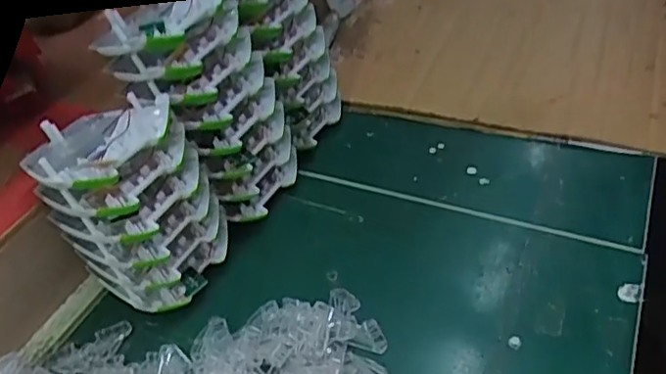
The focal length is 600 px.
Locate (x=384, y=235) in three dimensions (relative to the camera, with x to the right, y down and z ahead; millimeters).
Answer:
(46, 43, 537)

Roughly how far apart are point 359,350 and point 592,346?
0.165 meters

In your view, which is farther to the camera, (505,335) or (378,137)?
(378,137)

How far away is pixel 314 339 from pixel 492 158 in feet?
0.890

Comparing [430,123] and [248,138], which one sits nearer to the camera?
[248,138]

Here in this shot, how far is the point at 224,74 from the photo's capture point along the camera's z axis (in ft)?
1.646

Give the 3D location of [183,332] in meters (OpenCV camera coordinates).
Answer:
(-0.117, 0.114, 0.471)

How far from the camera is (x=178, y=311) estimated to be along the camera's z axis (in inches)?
18.82

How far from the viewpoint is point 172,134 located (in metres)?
0.467

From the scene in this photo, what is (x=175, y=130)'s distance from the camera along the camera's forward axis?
1.526 feet

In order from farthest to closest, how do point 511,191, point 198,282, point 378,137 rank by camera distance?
point 378,137
point 511,191
point 198,282

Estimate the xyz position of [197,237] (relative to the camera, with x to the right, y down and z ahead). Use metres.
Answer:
(-0.112, 0.042, 0.494)

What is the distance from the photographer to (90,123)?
18.99 inches

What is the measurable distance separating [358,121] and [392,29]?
9.21 inches

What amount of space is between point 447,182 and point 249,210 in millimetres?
187

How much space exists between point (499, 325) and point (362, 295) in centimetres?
10.9

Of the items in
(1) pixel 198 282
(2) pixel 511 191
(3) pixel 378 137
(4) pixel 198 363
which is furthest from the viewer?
(3) pixel 378 137

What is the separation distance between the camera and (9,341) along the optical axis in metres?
0.460

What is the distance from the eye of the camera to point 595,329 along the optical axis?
0.434 meters

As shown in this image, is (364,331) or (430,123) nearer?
(364,331)

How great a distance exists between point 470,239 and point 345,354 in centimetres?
15.4

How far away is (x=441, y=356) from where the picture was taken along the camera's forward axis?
42.9 centimetres

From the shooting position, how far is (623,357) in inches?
16.28
